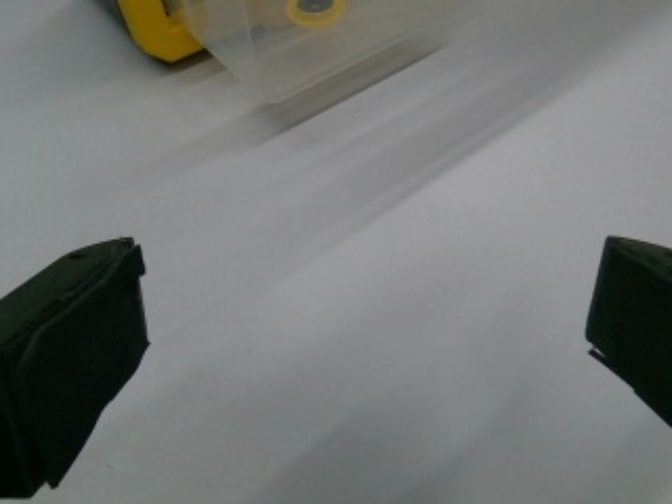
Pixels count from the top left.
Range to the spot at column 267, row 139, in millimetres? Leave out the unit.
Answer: 209
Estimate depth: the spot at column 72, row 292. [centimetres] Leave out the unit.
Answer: 7.0
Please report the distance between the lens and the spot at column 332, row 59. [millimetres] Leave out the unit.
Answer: 201
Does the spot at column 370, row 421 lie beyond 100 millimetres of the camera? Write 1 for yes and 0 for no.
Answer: 1
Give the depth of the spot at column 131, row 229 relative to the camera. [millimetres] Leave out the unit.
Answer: 182
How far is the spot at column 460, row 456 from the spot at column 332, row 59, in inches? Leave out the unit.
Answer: 6.5
